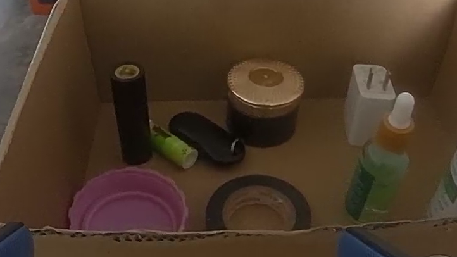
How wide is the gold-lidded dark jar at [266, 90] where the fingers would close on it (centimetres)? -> About 5.0 centimetres
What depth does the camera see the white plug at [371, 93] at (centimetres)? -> About 31.4 centimetres
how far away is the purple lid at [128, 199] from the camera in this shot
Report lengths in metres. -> About 0.292 metres
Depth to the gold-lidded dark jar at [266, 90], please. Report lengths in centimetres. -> About 32.3 centimetres
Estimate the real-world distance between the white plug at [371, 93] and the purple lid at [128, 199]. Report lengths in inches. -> About 7.1 inches
